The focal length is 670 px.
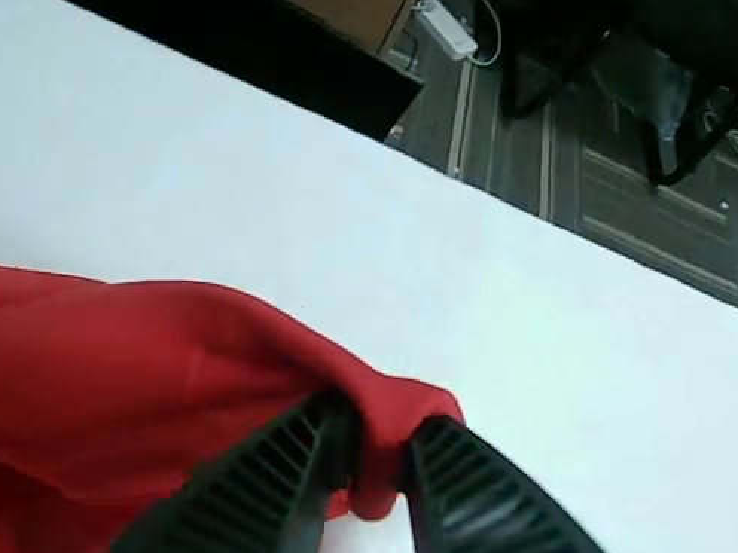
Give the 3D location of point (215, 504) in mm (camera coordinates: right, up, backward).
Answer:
(-22, -33, -97)

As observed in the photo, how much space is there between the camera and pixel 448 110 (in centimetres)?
153.2

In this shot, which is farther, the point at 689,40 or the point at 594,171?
the point at 594,171

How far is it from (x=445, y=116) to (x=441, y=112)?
1.4 cm

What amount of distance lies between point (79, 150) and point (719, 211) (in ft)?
5.72

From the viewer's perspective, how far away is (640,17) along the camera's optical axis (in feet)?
4.24

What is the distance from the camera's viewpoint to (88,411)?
16.4cm

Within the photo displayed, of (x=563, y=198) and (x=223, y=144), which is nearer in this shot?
(x=223, y=144)

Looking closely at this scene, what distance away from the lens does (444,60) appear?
1623mm

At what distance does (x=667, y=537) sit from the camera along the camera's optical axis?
0.32 m

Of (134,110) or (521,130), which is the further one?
(521,130)

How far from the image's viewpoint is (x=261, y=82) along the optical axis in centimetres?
104.7

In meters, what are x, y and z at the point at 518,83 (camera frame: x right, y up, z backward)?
(0.368, 0.473, -1.655)

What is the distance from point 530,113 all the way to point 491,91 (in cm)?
12.4

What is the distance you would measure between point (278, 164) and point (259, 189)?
0.02 m

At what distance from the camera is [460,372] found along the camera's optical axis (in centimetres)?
32.1

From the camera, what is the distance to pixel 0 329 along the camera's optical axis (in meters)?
0.18

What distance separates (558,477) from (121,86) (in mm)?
282

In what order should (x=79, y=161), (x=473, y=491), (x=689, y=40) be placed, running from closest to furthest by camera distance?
(x=473, y=491) → (x=79, y=161) → (x=689, y=40)

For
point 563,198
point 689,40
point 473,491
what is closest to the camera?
point 473,491

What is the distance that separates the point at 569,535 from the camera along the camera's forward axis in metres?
0.09

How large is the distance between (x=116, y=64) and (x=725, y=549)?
0.39m

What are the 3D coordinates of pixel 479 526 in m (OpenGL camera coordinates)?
(0.016, -0.035, -0.093)
